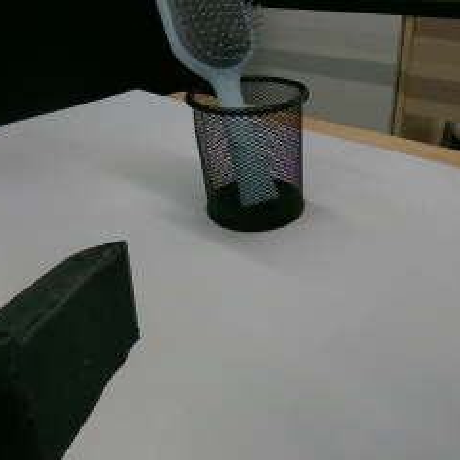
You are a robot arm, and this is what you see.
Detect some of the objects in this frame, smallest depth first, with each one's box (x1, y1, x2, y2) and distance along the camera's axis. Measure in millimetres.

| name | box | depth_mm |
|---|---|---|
| black mesh pen holder | [186, 77, 309, 232] | 294 |
| light blue hairbrush | [155, 0, 278, 207] | 310 |

